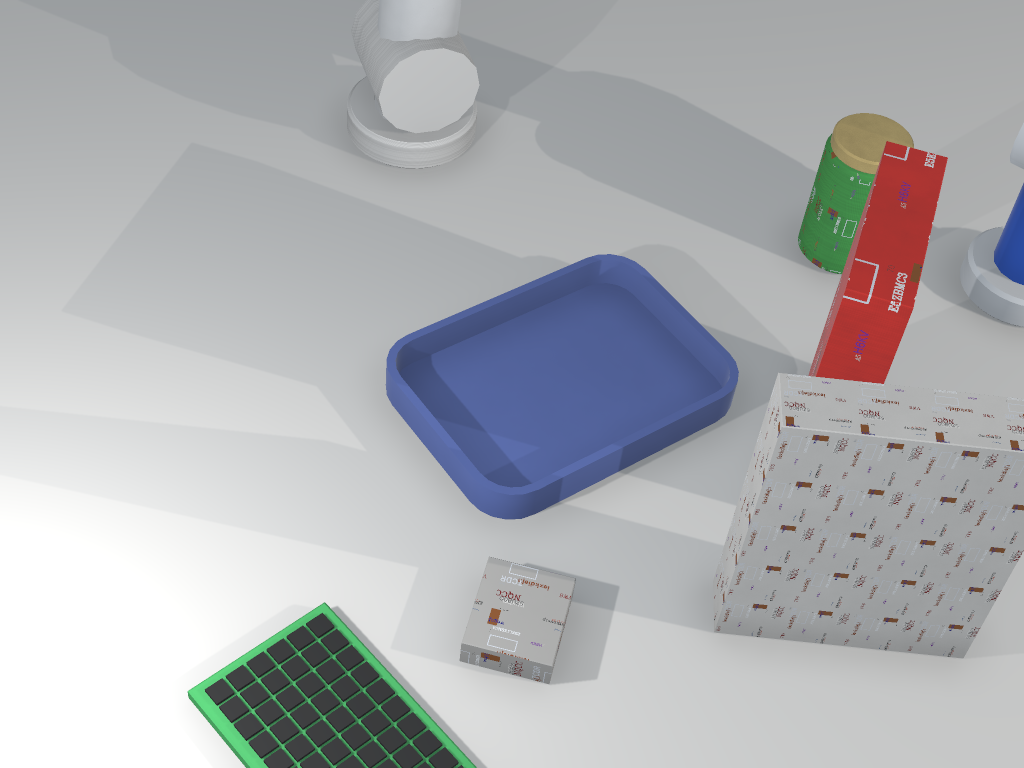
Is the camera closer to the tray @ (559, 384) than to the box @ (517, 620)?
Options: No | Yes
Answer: No
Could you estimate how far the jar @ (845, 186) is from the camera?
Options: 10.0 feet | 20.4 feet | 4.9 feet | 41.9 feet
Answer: 4.9 feet
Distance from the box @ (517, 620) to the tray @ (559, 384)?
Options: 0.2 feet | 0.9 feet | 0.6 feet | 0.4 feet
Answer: 0.9 feet
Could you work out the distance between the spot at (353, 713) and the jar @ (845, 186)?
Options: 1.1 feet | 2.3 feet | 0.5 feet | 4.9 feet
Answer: 2.3 feet
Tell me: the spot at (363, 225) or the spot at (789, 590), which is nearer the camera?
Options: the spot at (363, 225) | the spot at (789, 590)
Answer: the spot at (789, 590)
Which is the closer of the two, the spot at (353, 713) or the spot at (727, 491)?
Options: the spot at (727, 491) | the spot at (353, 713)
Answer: the spot at (353, 713)
